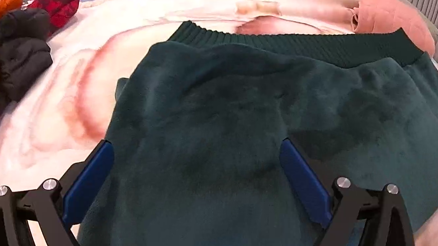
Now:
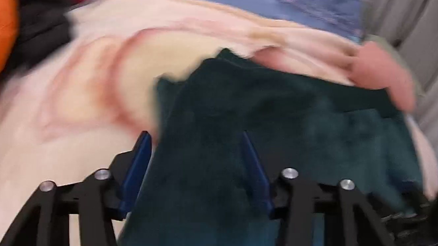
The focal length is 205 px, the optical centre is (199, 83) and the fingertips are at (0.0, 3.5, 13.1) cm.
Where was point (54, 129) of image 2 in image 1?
[34, 154]
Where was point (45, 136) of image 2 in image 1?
[27, 162]
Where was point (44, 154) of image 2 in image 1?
[27, 179]
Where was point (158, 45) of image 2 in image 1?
[128, 47]
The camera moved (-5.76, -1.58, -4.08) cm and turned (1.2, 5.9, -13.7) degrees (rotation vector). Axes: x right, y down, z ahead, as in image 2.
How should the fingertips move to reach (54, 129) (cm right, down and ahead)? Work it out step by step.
In image 1: (34, 154)
Lens distortion: too large to triangulate
Depth ≈ 18.6 cm
Right of the camera ≈ -16.4 cm
Down from the camera ≈ 5.3 cm
Offset = (right, down, depth) − fingertips = (-16.4, 5.3, 18.6) − (0.0, 3.5, 13.1) = (-16.4, 1.8, 5.5) cm
Is that point where the fingertips would close? no
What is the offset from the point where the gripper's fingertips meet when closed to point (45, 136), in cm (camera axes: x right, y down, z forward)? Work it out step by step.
In image 1: (27, 162)
Lens distortion: too large to triangulate
Depth ≈ 17.8 cm
Right of the camera ≈ -17.4 cm
Down from the camera ≈ 6.0 cm
Offset = (right, down, depth) − fingertips = (-17.4, 6.0, 17.8) − (0.0, 3.5, 13.1) = (-17.4, 2.5, 4.7) cm
Is that point where the fingertips would close? no
